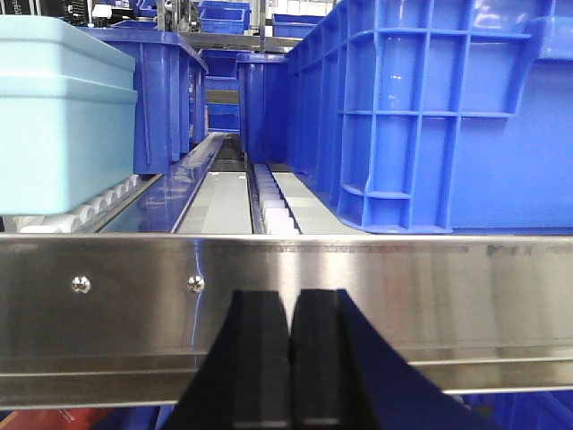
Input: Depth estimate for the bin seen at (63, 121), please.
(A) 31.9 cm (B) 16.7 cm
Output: A
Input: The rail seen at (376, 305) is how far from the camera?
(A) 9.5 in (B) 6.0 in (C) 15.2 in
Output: A
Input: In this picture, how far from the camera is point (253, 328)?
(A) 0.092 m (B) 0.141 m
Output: A
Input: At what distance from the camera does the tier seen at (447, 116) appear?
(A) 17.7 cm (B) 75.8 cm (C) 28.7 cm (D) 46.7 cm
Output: C
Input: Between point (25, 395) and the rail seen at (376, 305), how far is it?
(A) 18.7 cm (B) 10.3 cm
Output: A
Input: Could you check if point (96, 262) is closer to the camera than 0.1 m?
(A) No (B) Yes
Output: A
